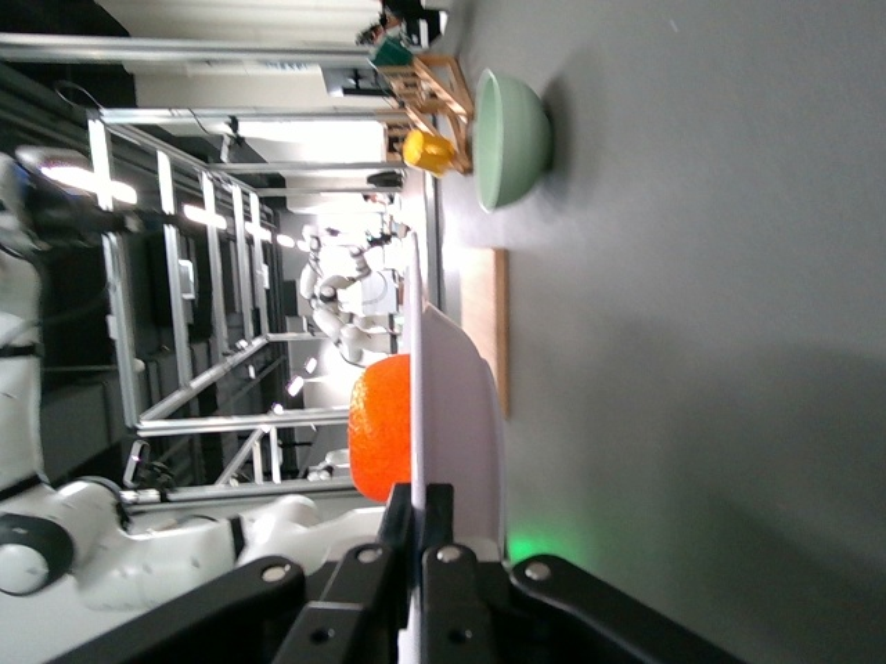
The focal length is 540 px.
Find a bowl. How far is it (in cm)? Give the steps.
Pixel: (512, 125)
Endpoints: (512, 76), (512, 202)
Size in the image = 202 - 76 = 126 px
Actual size ~ 11.4 cm
Distance = focal length * actual size / size in the image = 540 * 11.4 / 126 = 48.9 cm
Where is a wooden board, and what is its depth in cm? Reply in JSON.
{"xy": [485, 266], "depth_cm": 78.5}
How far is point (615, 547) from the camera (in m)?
0.392
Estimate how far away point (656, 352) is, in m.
0.325
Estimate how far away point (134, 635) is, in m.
0.093
